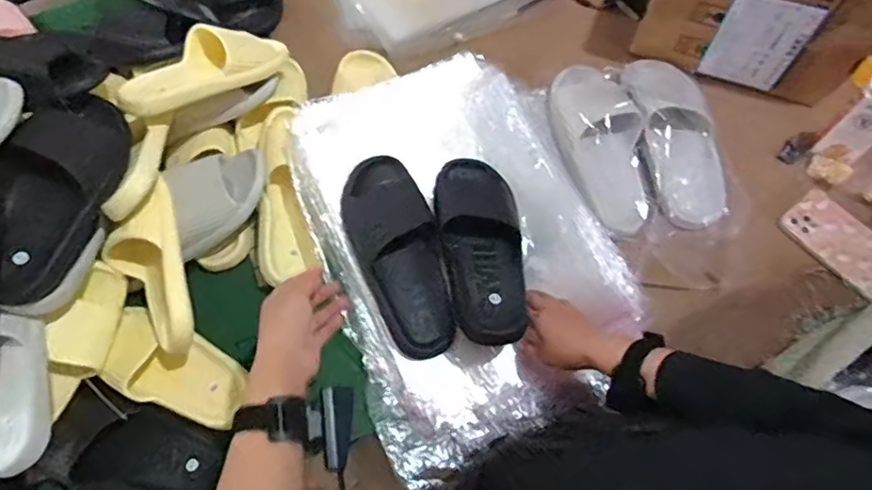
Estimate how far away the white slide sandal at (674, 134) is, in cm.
83.1
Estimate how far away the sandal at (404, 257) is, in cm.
75.0
